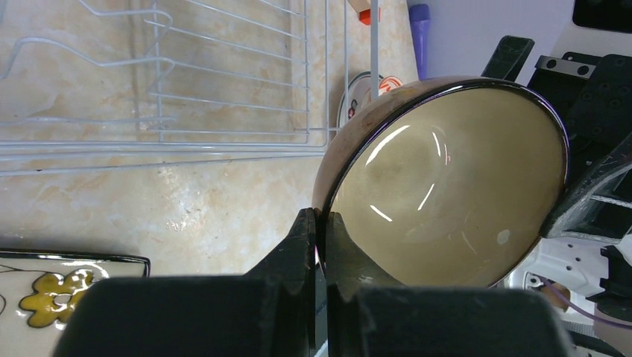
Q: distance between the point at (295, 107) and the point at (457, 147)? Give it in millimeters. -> 296
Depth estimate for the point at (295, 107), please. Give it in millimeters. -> 436
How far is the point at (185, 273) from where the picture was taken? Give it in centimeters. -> 33.1
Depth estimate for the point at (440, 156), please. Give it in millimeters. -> 175
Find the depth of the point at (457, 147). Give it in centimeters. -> 17.2
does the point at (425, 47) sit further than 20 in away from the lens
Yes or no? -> yes
